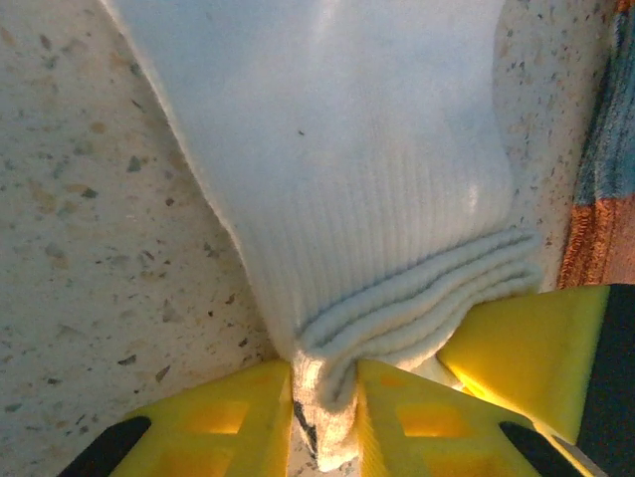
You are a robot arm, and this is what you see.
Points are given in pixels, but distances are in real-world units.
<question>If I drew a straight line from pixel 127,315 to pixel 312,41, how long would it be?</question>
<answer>The segment joining pixel 127,315 and pixel 312,41 has a length of 0.063 m.</answer>
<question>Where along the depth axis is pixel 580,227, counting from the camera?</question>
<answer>Pixel 580,227 sits 0.139 m from the camera.</answer>
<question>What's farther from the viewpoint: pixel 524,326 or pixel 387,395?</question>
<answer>Comparing pixel 524,326 with pixel 387,395, the object at greater depth is pixel 524,326.</answer>
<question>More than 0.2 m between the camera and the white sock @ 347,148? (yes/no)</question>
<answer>No</answer>
